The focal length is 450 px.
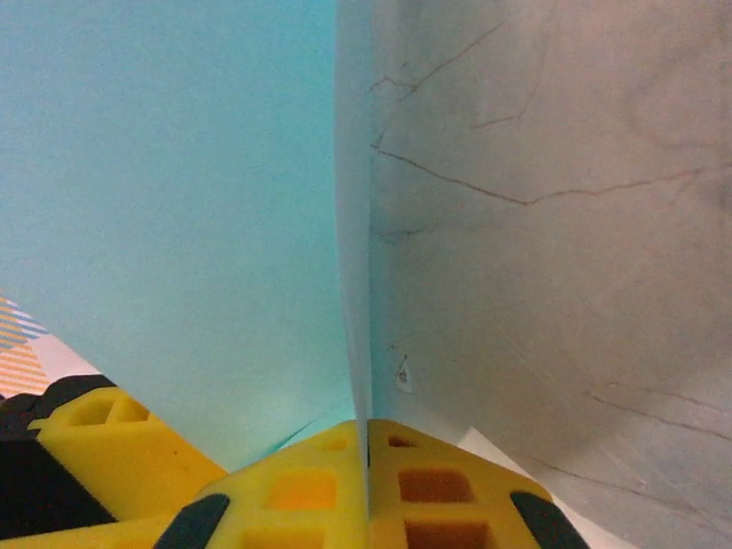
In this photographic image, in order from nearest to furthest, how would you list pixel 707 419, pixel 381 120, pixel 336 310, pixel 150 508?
pixel 707 419, pixel 381 120, pixel 336 310, pixel 150 508

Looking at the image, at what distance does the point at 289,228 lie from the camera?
0.096 metres

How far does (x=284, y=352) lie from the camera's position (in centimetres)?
10.7

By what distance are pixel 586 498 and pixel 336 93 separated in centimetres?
8.4

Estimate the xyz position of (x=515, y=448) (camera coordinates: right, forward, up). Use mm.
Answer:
(30, 86, -33)

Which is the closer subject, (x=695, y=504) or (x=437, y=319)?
(x=695, y=504)

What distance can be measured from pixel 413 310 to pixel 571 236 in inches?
1.52

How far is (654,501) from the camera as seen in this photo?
2.68 inches

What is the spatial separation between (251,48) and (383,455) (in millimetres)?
77

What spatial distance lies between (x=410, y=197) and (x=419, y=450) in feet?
0.145

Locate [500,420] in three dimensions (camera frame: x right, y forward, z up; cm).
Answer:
(2.7, 8.7, -2.8)

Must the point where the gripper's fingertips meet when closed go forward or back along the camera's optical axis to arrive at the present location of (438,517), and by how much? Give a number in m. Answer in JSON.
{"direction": "back", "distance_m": 0.034}

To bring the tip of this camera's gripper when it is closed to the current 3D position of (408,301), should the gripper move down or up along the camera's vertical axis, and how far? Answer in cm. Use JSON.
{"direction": "up", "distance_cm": 3.0}

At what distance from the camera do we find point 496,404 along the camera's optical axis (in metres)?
0.086

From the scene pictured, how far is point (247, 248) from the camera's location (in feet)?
0.317

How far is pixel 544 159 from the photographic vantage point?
0.060 meters

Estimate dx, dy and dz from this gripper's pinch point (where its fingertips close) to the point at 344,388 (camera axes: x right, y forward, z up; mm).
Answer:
(-6, 23, 6)

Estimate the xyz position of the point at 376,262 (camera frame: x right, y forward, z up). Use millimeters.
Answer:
(3, 96, 3)

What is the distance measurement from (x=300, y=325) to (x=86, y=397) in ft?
0.235

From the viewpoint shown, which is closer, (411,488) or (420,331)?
(411,488)

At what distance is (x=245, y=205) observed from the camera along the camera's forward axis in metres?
0.094

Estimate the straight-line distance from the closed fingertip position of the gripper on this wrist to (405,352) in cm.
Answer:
2.1

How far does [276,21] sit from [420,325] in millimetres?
64

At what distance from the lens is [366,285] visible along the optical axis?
0.332ft

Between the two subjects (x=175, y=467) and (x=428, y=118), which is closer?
(x=428, y=118)

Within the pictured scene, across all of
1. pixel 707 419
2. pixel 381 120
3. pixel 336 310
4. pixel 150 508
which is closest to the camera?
pixel 707 419

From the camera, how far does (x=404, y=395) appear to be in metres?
0.108
